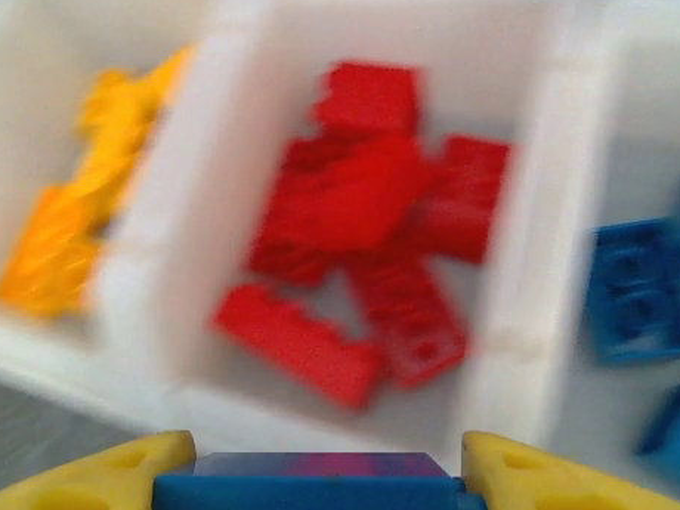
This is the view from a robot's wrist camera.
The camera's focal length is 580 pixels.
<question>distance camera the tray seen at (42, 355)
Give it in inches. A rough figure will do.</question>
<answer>Roughly 9 inches</answer>
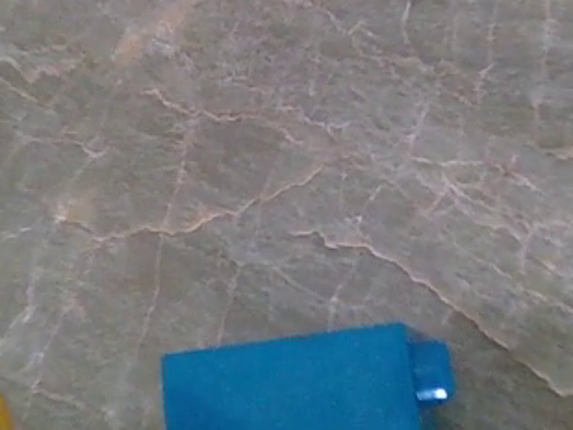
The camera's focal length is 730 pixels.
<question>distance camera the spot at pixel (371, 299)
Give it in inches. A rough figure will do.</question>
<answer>Roughly 6 inches</answer>
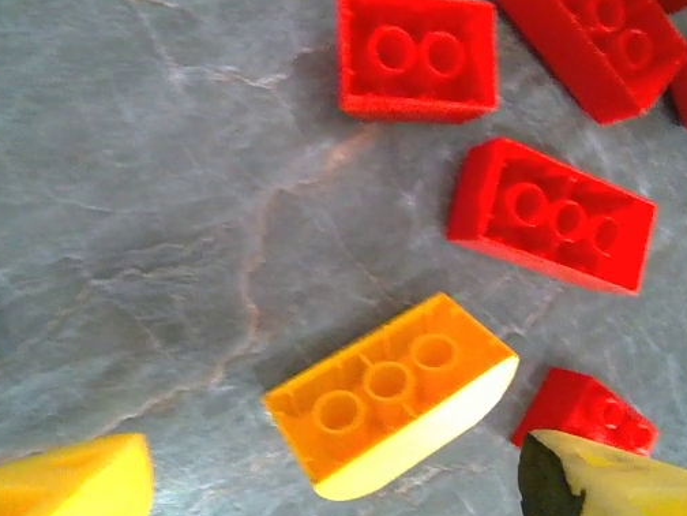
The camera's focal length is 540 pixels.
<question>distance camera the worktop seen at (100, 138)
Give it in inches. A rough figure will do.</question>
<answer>Roughly 6 inches</answer>
